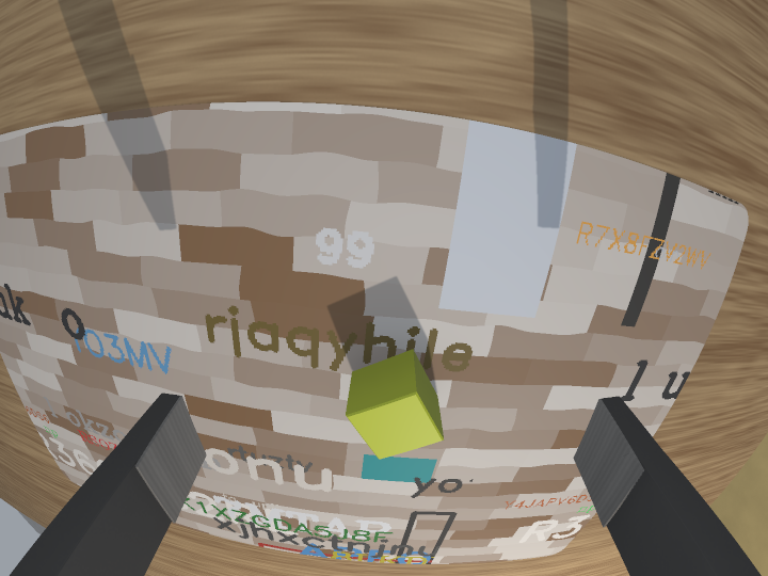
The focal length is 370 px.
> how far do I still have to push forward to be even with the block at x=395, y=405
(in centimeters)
About 2.2 centimeters
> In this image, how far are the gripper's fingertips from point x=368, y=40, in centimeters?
About 11.0 centimeters
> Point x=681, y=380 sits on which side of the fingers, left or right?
Right
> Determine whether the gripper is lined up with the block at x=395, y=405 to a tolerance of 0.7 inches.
Yes
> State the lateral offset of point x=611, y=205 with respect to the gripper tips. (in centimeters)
7.4 centimeters to the right
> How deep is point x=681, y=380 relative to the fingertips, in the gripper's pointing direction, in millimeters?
About 46 millimeters
